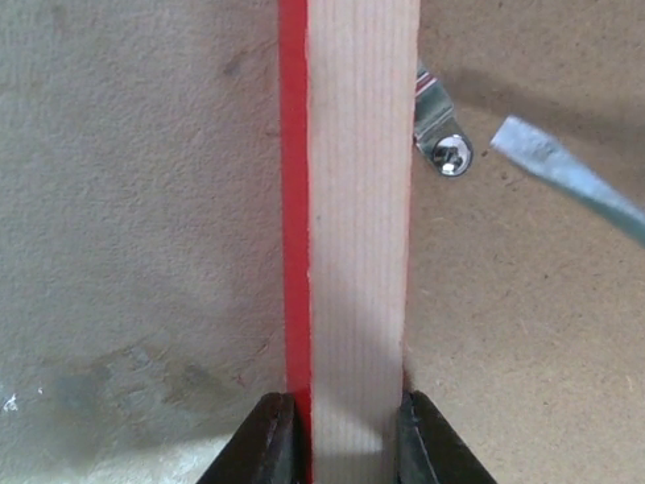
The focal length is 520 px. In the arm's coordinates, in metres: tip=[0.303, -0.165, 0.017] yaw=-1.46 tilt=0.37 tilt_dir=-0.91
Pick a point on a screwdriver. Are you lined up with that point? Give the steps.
Screwdriver: pixel (616, 206)
Where the gripper would land: (346, 422)
Offset right in the image ≈ 0.055 m
Offset up in the image ≈ 0.037 m
Image right, in the arm's axes = (cos(yaw), sin(yaw)) = (cos(-1.46), sin(-1.46)) = (0.111, -0.994)
Image up, in the arm's axes = (-sin(yaw), cos(yaw)) = (0.994, 0.111)
Move = offset right × image right + offset up × image up = 0.055 × (0.111, -0.994) + 0.037 × (0.994, 0.111) = (0.043, -0.051) m
Target = tip + move = (0.303, -0.165) + (0.043, -0.051) = (0.346, -0.216) m
Distance to move = √(0.043² + (-0.051)²) = 0.067 m
Lined up (within 0.02 m)? 0.067 ≥ 0.02, so no
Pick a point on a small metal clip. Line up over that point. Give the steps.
Small metal clip: pixel (441, 140)
Where the gripper would land: (346, 422)
Offset right in the image ≈ 0.018 m
Offset up in the image ≈ 0.051 m
Image right, in the arm's axes = (cos(yaw), sin(yaw)) = (cos(-1.46), sin(-1.46)) = (0.111, -0.994)
Image up, in the arm's axes = (-sin(yaw), cos(yaw)) = (0.994, 0.111)
Move = offset right × image right + offset up × image up = 0.018 × (0.111, -0.994) + 0.051 × (0.994, 0.111) = (0.053, -0.012) m
Target = tip + move = (0.303, -0.165) + (0.053, -0.012) = (0.356, -0.177) m
Distance to move = √(0.053² + (-0.012)²) = 0.054 m
Lined up before moving (within 0.02 m)? 0.054 ≥ 0.02, so no
